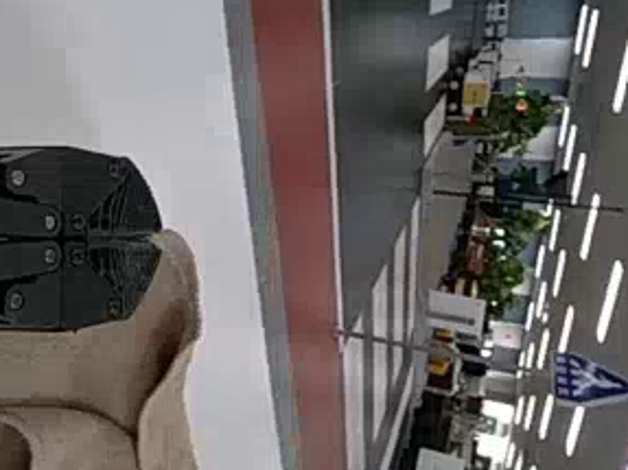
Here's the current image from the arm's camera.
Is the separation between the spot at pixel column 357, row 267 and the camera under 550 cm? yes
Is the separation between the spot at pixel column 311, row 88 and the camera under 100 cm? no
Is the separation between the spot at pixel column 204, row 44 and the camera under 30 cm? no
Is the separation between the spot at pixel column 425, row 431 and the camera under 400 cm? no
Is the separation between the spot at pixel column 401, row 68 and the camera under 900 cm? yes
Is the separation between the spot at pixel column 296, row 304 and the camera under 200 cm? no
